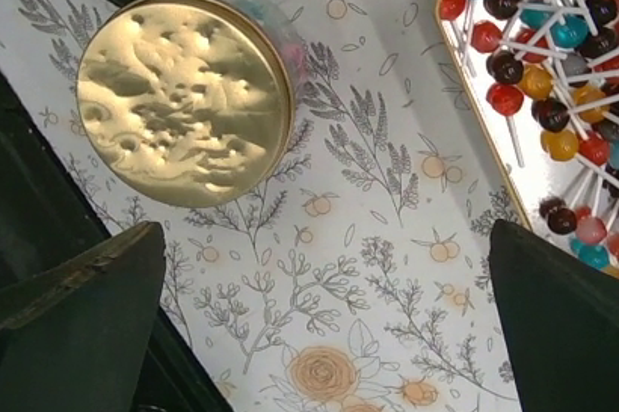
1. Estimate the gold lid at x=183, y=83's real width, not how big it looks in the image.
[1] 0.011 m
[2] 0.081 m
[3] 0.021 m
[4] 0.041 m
2
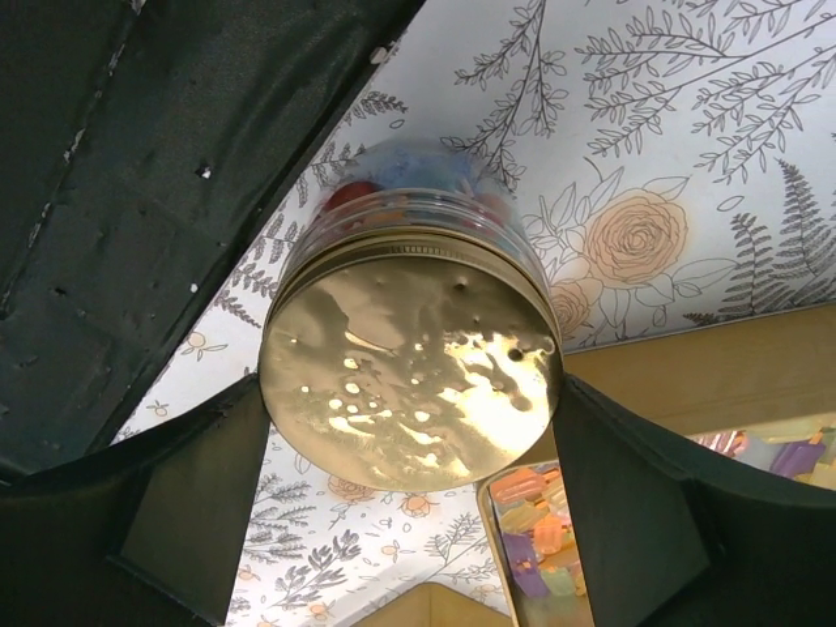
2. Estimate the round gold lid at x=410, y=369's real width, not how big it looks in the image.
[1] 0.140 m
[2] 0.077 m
2
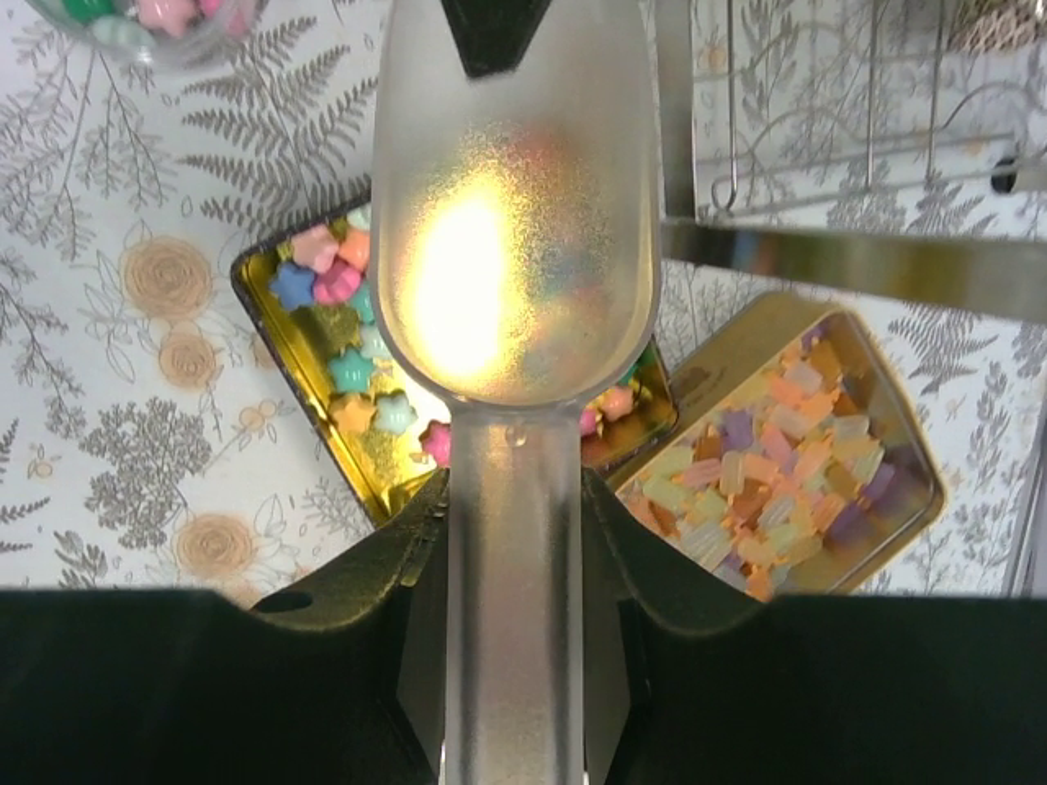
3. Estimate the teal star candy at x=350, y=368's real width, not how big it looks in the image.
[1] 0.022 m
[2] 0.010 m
1
